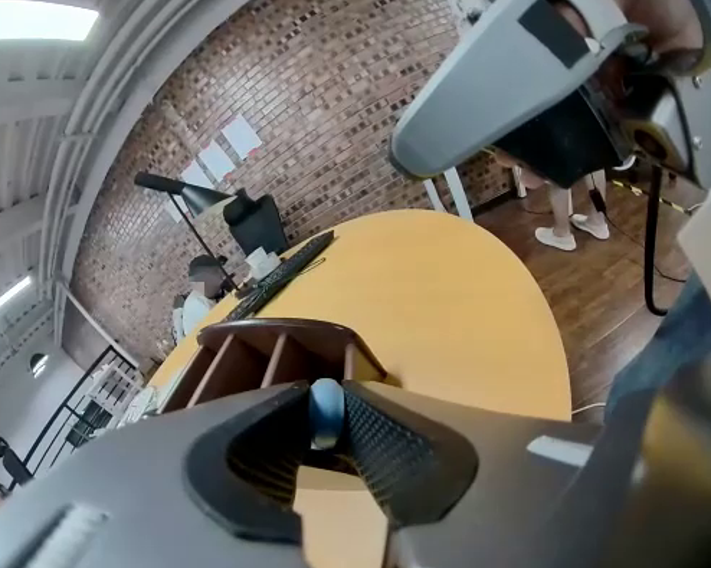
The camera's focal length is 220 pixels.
> From where this photo was taken, how far away is the spot at (x=324, y=411)?
I'd say 0.10 m.
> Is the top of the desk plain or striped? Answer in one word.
Plain
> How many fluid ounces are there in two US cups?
16 fluid ounces
> Find the depth of pixel (x=170, y=200).
1.54 m or so.
> Judge whether pixel (x=232, y=102) lies more than 2.6 m away from the camera.
no
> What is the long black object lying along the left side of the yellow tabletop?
A keyboard
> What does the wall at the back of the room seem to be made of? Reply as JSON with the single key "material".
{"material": "brick"}
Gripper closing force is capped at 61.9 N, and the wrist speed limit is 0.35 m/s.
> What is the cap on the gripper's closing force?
The gripper's closing force is capped at 61.9 N.
